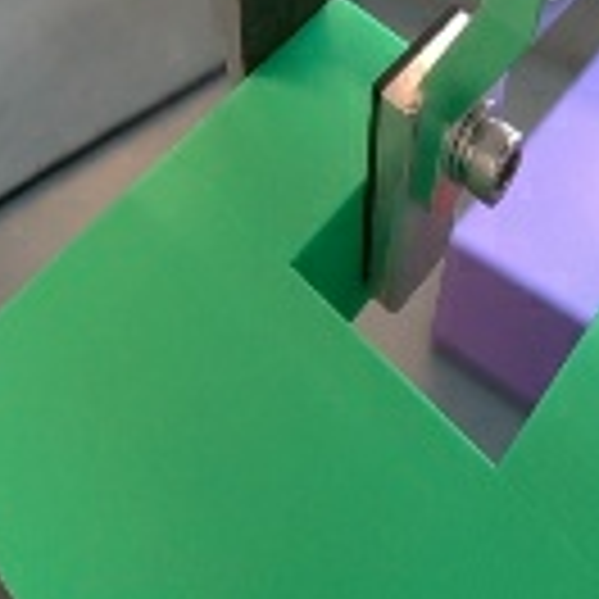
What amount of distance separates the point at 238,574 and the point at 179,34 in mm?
457

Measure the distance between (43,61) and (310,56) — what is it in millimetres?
348

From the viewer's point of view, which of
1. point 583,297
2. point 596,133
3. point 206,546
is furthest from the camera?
point 596,133

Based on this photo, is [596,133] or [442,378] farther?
[596,133]

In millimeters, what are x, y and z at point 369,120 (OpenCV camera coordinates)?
(12, -23, 125)

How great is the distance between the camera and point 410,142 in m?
0.118

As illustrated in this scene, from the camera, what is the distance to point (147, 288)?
121 millimetres

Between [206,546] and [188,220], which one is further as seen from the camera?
[188,220]

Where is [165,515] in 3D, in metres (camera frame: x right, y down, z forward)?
(-0.019, 0.024, 0.102)

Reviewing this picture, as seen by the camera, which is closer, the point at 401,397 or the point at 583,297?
the point at 401,397

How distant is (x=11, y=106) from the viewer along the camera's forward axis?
42.6 centimetres

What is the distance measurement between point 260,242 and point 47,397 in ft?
0.132

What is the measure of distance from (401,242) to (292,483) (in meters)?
0.045

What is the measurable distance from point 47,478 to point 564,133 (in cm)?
37.7

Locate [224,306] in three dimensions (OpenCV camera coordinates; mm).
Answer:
(-12, 1, 119)

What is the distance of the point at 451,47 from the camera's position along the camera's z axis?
0.119 metres

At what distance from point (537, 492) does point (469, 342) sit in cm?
26.3

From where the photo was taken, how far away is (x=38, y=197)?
0.426m

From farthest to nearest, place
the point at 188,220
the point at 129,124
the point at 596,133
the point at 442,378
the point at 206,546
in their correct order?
the point at 129,124
the point at 596,133
the point at 442,378
the point at 188,220
the point at 206,546

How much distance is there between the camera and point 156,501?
0.339 ft

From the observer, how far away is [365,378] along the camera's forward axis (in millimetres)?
111

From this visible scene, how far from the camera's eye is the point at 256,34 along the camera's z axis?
0.141 m

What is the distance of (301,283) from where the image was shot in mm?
120
